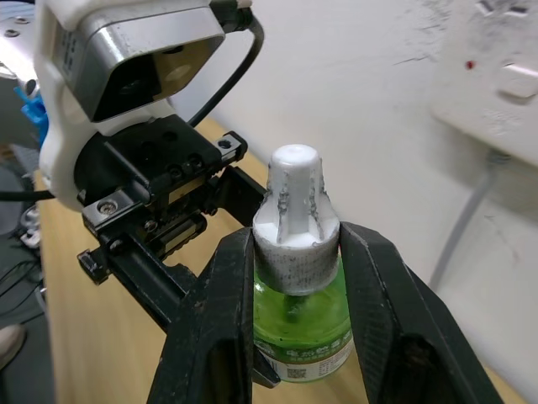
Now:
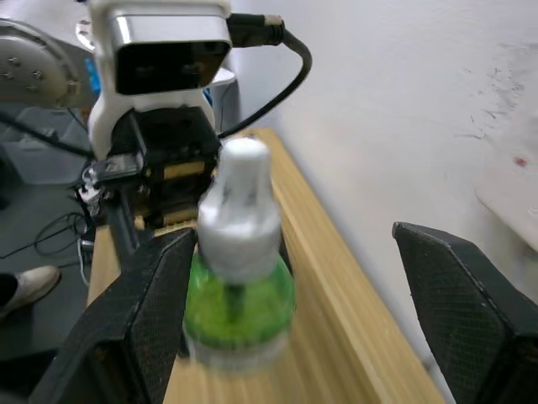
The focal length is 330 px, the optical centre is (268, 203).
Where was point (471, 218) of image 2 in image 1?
[430, 141]
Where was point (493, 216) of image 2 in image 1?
[451, 133]
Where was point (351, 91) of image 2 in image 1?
[281, 51]
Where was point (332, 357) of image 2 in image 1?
hidden
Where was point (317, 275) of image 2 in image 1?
hidden
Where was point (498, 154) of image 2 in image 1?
[444, 65]
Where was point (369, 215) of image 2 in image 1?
[330, 172]
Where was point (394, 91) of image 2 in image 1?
[324, 37]
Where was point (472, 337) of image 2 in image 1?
on the gripper
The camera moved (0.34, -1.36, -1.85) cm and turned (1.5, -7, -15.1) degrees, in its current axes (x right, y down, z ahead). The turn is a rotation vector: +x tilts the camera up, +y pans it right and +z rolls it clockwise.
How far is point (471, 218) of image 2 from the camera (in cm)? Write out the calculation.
In image 1: (430, 141)
Lens distortion: small
Corrected for the turn = (430, 141) rotated by (-1.5, 7, 15.1) degrees = (493, 198)
Parallax in x = 493 - 471 = 22 px
Pixels from centre = 493 - 268 = 225 px
Depth = (focal length * move right - pixels from centre * move ahead) / parallax = (330 * 0.34 - 225 * (-1.85)) / 22 = (112.2 - (-416.25)) / 22 = 528.45 / 22 = 24.0 cm
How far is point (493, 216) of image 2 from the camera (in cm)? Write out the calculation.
In image 1: (451, 133)
Lens distortion: small
Corrected for the turn = (451, 133) rotated by (-1.5, 7, 15.1) degrees = (519, 196)
Parallax in x = 519 - 493 = 26 px
Pixels from centre = 519 - 268 = 251 px
Depth = (focal length * move right - pixels from centre * move ahead) / parallax = (330 * 0.34 - 251 * (-1.85)) / 26 = (112.2 - (-464.35)) / 26 = 576.55 / 26 = 22.2 cm
